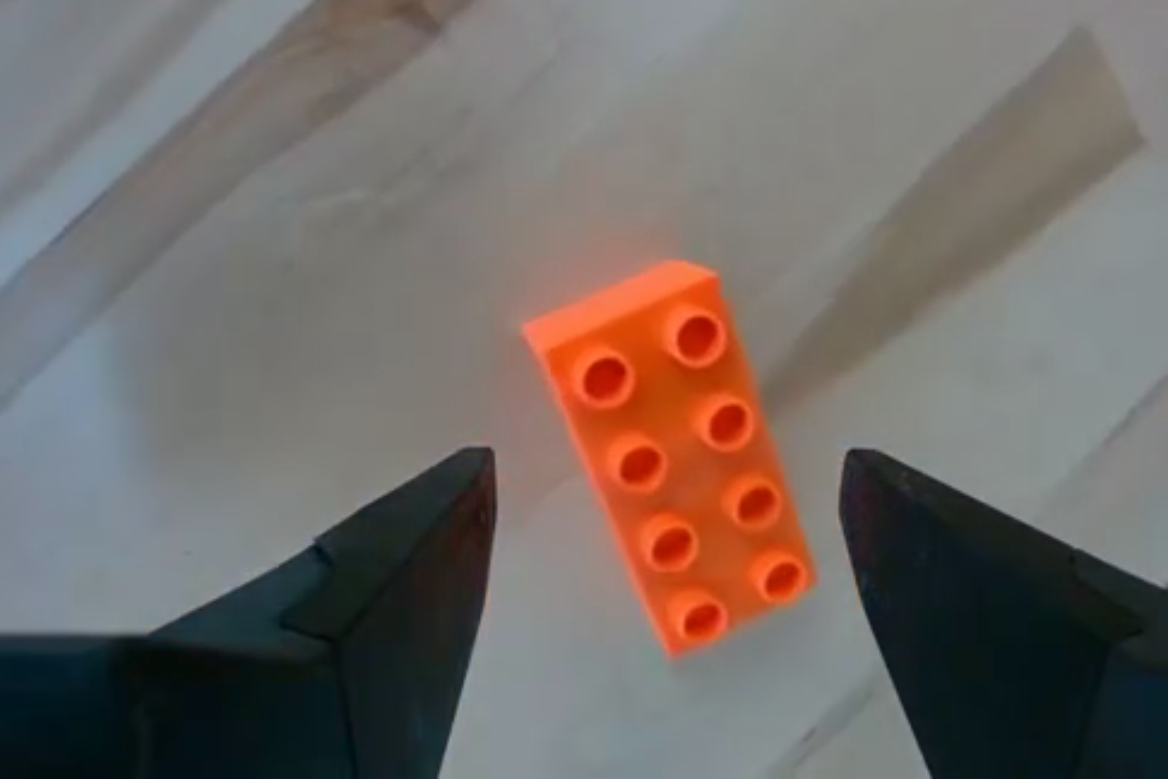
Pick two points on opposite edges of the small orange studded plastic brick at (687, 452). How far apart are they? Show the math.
Actual size: about 2.9 cm
Opposite edges: (599, 491), (762, 420)
Size in pixels = sqrt((762 - 599)^2 + (491 - 420)^2) = 178 px
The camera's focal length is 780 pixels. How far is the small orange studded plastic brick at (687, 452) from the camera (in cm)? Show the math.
Depth = focal length * actual size / size in pixels = 780 * 2.9 / 178 = 12.7 cm
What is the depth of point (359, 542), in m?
0.075
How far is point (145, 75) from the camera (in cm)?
12.0
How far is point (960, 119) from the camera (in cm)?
15.6
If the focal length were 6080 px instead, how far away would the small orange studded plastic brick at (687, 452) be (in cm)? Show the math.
Depth = focal length * actual size / size in pixels = 6080 * 2.9 / 178 = 99.1 cm
